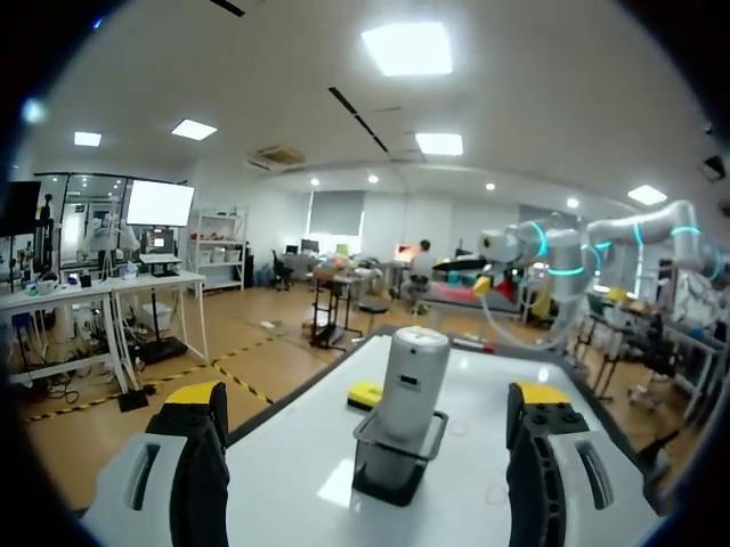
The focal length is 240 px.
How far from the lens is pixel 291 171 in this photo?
4.50 m

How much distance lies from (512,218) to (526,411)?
560.2 cm

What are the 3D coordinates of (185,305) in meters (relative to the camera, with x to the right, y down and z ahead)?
(-2.806, 0.366, 2.862)

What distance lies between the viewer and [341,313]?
3.50 m

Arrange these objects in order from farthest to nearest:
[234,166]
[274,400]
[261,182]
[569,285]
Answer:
[261,182], [234,166], [274,400], [569,285]

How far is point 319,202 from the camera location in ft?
18.52

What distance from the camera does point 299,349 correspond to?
230.1 cm

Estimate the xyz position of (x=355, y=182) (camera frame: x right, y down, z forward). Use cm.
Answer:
(-33.3, -214.3, 491.7)

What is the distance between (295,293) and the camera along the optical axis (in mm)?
4860

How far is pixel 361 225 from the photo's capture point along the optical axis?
214.69 inches

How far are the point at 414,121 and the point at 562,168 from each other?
91.19 inches

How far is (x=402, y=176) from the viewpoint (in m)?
4.24

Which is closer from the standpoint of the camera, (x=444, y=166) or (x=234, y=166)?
(x=444, y=166)

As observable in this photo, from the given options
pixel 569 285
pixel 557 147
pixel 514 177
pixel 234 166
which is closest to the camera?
pixel 569 285

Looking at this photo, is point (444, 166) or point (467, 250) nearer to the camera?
point (444, 166)

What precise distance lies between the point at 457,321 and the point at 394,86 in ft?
10.77

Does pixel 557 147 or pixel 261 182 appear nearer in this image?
pixel 557 147

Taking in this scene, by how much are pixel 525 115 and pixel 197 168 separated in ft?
17.30

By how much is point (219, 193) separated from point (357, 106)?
3437 millimetres

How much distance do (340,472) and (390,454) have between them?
11.8 centimetres

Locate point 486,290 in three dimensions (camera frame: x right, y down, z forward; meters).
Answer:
(0.231, 0.016, 0.444)

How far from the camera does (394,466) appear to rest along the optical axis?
16.7 centimetres

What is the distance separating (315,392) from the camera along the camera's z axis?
402 mm
